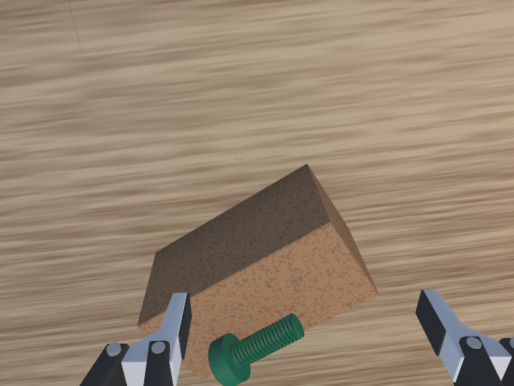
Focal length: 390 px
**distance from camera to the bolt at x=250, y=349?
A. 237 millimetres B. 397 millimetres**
A

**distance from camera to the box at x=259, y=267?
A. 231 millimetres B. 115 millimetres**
A

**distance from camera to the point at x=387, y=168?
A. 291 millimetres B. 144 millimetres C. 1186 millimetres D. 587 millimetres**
A

